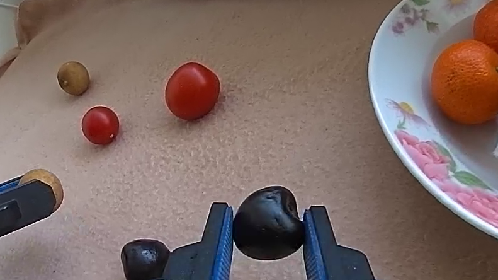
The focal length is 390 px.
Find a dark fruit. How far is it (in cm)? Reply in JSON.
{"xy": [265, 225], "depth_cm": 11.2}
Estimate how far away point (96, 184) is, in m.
0.217
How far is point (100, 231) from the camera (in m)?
0.191
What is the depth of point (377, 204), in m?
0.155
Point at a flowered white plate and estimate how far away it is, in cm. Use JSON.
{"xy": [482, 171], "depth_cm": 13.5}
